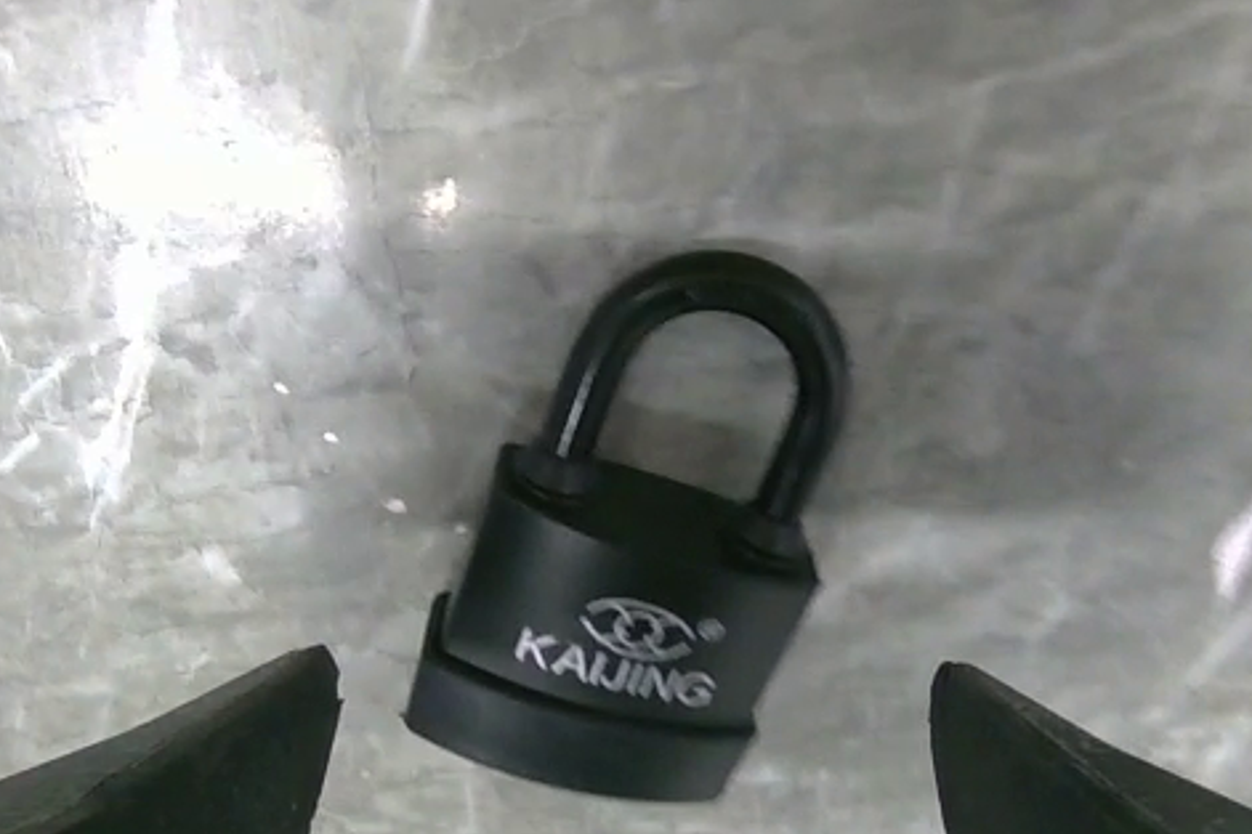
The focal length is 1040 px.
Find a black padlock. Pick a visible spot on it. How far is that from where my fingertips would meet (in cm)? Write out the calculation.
Where the fingertips would meet: pixel (630, 677), depth ≈ 14.9 cm
Black padlock: pixel (636, 575), depth ≈ 15.2 cm
Forward = object depth − fingertip depth = 15.2 − 14.9 = 0.3 cm
Right of the fingertips ≈ 0.1 cm
Down from the fingertips ≈ -1.5 cm
Total distance = √(forward² + right² + down²) = √(0.3² + 0.1² + (-1.5)²) = 1.5 cm
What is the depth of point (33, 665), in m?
0.19
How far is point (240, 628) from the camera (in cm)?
18.8
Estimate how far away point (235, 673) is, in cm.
19.4
